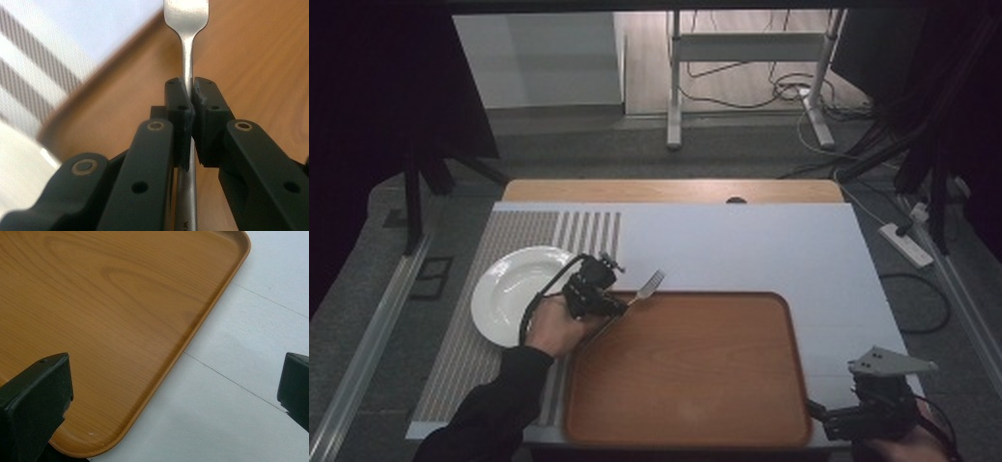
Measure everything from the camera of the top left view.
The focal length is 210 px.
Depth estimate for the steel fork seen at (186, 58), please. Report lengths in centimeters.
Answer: 11.0 cm.
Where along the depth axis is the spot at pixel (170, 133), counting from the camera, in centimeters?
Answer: 7.5 cm.
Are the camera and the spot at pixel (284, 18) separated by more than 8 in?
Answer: No.
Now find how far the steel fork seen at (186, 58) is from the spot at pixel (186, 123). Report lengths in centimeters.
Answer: 4.3 cm.
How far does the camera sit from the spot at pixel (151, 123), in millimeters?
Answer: 81 mm.
